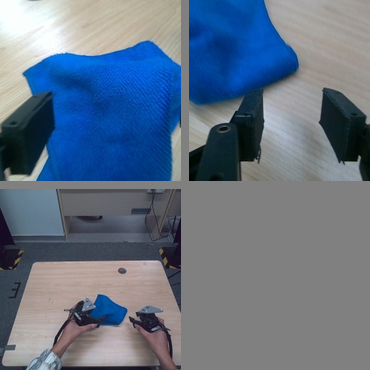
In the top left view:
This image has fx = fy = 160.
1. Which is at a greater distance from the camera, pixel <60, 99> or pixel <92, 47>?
pixel <92, 47>
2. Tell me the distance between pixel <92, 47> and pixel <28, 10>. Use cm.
15.7
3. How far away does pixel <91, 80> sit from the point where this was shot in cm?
15.5
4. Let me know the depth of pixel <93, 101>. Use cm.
15.0
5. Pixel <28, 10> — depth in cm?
30.1
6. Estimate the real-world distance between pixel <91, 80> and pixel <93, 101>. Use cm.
2.1
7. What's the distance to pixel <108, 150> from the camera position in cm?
13.2
